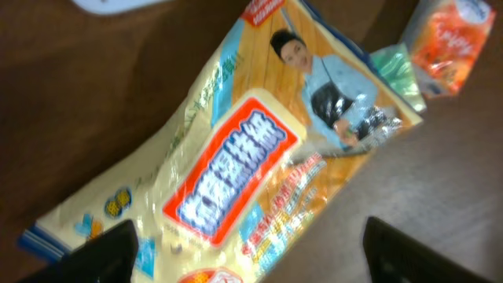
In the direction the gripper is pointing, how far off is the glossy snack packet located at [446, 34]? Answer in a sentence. The forward distance from the fingertips along the gripper's pointing direction to the glossy snack packet located at [446, 34] is 130 mm.
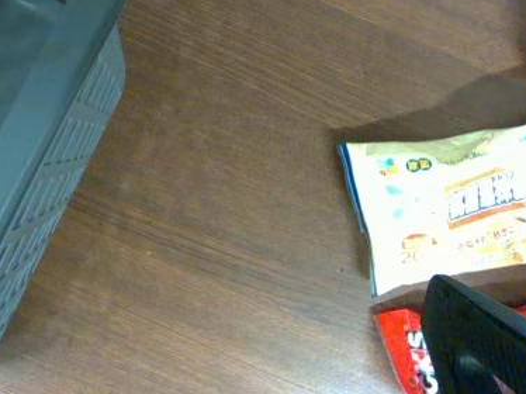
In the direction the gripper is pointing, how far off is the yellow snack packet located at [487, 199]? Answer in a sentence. The forward distance from the fingertips along the gripper's pointing direction to the yellow snack packet located at [487, 199] is 255 mm.
